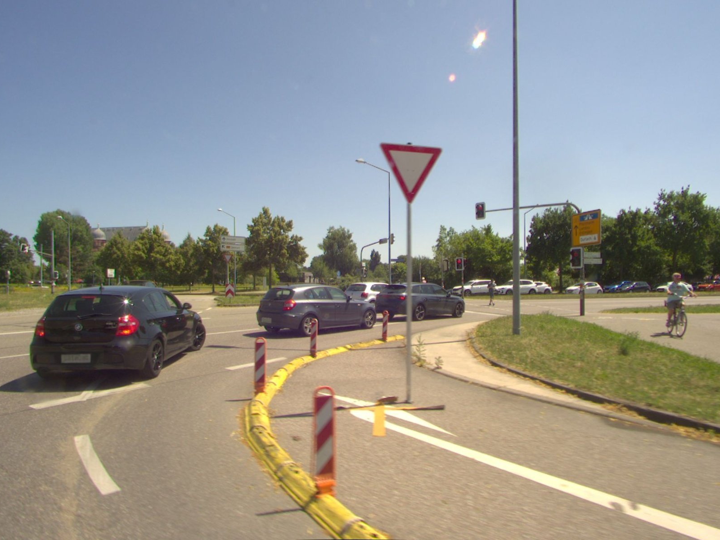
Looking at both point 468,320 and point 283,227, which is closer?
point 468,320

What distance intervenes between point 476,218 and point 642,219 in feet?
159

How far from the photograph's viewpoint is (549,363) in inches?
299

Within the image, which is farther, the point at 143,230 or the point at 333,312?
the point at 143,230

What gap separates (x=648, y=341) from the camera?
12116mm

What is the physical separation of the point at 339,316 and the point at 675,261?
6653cm

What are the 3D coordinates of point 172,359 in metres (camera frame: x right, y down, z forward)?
(-3.61, 1.66, 8.36)

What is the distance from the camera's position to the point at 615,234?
57.9 meters

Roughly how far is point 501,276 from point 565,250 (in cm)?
959

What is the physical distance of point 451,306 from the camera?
18.5 metres

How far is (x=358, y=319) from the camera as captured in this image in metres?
13.7

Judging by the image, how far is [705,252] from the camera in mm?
61003

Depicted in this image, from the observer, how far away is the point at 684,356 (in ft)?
30.3

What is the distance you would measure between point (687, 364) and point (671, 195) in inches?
2559

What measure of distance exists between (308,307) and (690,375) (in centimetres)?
840

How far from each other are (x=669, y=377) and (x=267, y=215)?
5131cm

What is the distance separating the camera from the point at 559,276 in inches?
2700

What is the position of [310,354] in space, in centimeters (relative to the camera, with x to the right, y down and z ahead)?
(-98, 161, 868)

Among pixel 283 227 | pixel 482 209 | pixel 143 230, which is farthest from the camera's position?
pixel 143 230

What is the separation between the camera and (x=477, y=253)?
51.6 m

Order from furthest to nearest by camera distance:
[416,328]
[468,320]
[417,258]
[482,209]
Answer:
1. [417,258]
2. [482,209]
3. [468,320]
4. [416,328]

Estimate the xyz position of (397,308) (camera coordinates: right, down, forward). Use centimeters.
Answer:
(139, 139, 1659)

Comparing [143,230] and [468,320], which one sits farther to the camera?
[143,230]
